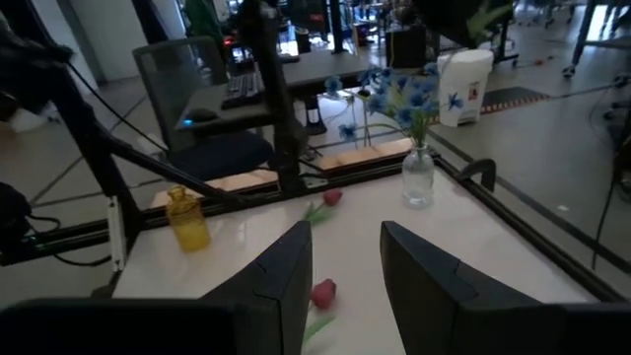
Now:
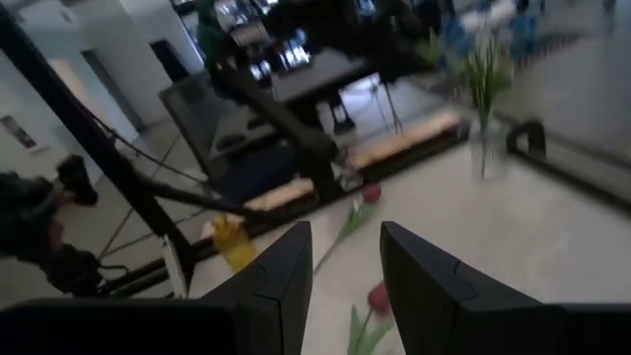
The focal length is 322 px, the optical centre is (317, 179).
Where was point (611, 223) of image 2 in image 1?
[534, 262]
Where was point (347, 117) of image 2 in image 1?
[320, 120]
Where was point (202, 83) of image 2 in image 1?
[180, 51]
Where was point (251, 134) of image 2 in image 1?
[224, 114]
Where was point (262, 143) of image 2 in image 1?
[233, 126]
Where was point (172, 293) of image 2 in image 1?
[109, 256]
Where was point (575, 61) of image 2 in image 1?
[532, 117]
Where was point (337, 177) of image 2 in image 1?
[302, 174]
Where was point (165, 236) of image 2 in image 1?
[113, 197]
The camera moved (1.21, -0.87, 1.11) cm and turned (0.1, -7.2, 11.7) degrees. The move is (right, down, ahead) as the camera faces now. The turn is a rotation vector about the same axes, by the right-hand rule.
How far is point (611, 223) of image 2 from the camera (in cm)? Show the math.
Same point in image 1: (534, 262)
Lens distortion: small
Without the rotation = (534, 262) rotated by (-0.1, 7.2, -11.7) degrees = (613, 216)
Parallax in y = 216 − 223 = -7 px, too small to triangulate
Estimated depth ≈ 44.7 cm
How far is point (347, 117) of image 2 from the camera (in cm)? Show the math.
Same point in image 1: (320, 120)
Lens distortion: small
Without the rotation = (320, 120) rotated by (-0.1, 7.2, -11.7) degrees = (348, 117)
Parallax in x = 348 − 347 = 1 px, too small to triangulate
Estimated depth ≈ 323.8 cm
